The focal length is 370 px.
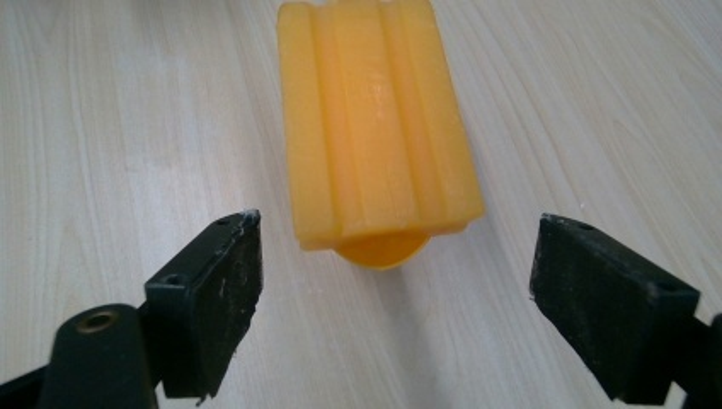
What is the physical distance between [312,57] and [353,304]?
0.427 ft

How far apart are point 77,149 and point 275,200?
0.421 feet

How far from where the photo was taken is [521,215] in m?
0.229

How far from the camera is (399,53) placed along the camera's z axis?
0.155m

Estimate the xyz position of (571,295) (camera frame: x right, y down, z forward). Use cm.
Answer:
(4.7, 2.1, 8.3)

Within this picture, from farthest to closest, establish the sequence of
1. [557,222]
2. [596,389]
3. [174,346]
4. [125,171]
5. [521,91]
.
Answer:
[521,91] > [125,171] > [596,389] > [557,222] > [174,346]

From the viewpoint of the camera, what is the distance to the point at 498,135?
246 mm

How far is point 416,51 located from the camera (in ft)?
0.508

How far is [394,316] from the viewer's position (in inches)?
8.15

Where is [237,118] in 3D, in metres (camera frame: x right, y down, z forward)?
(-0.080, -0.056, 0.241)

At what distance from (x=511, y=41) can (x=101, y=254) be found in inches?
11.97

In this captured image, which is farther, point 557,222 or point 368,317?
point 368,317

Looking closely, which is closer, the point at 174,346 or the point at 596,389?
the point at 174,346

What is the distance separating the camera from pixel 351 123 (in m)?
0.145

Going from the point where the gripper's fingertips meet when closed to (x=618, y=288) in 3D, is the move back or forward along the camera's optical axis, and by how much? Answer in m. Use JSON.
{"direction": "back", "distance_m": 0.044}

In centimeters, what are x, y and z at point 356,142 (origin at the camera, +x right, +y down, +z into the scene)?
(-0.1, -2.4, 14.2)

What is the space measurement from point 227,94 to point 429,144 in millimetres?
162

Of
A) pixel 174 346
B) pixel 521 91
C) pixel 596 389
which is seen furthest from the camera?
pixel 521 91

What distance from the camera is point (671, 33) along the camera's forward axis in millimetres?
279

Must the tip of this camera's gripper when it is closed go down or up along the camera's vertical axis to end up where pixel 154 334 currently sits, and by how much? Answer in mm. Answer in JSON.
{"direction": "down", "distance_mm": 16}

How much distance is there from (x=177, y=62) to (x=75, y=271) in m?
0.147

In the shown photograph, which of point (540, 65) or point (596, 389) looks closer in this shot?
point (596, 389)

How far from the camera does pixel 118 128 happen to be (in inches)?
9.21

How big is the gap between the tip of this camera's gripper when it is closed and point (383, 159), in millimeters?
37

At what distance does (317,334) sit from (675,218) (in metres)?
0.234

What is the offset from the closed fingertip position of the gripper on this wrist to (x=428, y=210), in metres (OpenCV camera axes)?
(0.016, -0.004, 0.025)

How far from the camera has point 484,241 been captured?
22.3 centimetres
